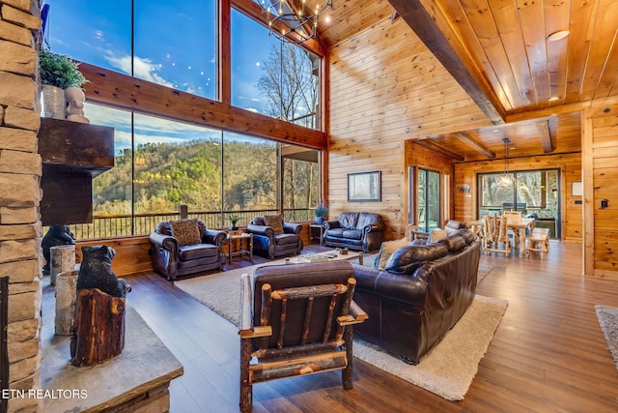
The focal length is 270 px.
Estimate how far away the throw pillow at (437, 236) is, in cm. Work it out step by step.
Edge pixels: (427, 241), (446, 231)
Actual size ≈ 27.1 cm
Apparent size = √((446 − 427)² + (241 − 231)²) = 21 px
Distance = focal length × actual size ÷ apparent size = 270 × 27.1 ÷ 21 = 348.4 cm
